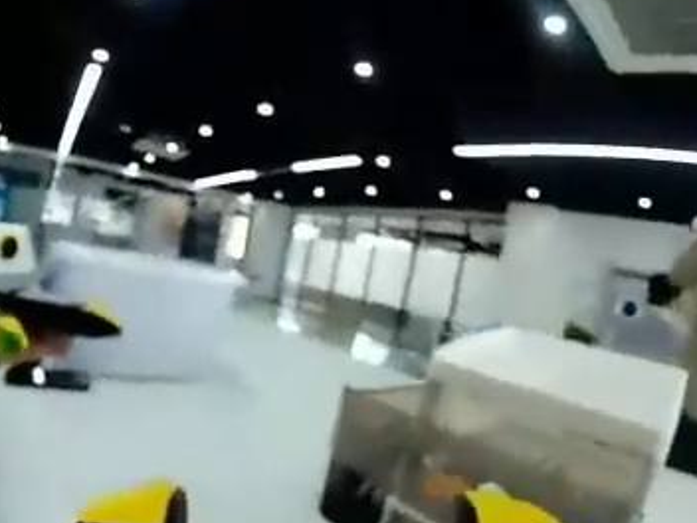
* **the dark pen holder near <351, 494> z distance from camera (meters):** 0.42
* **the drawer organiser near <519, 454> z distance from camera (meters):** 0.28
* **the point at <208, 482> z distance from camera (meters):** 0.44
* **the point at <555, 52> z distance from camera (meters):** 2.31
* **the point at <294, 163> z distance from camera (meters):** 5.54
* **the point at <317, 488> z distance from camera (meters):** 0.49
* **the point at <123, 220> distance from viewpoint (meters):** 5.36
